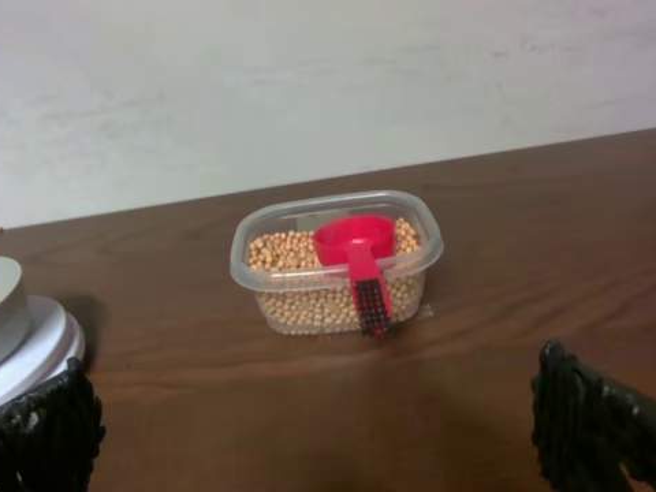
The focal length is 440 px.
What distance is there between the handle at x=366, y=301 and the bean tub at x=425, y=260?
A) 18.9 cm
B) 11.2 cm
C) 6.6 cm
C) 6.6 cm
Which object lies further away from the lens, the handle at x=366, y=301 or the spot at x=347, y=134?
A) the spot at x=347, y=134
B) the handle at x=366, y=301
A) the spot at x=347, y=134
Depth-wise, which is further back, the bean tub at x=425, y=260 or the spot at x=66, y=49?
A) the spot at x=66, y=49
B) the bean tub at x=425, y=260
A) the spot at x=66, y=49
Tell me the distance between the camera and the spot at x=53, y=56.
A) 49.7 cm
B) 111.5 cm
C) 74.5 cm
A) 49.7 cm
